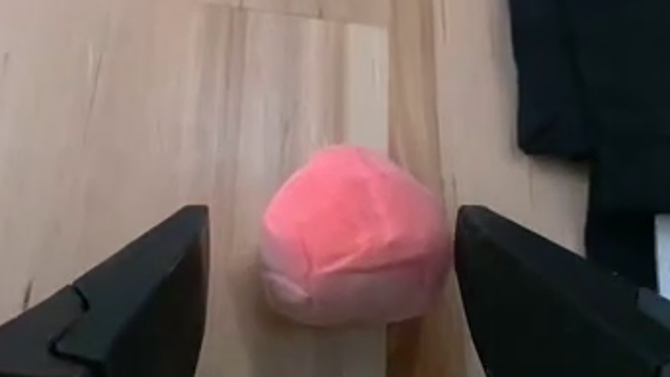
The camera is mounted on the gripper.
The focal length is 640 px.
Prompt: fingertips—the pink ball @ (358, 241) distance?
(A) 1.3 inches
(B) 0.7 inches
Response: (B) 0.7 inches

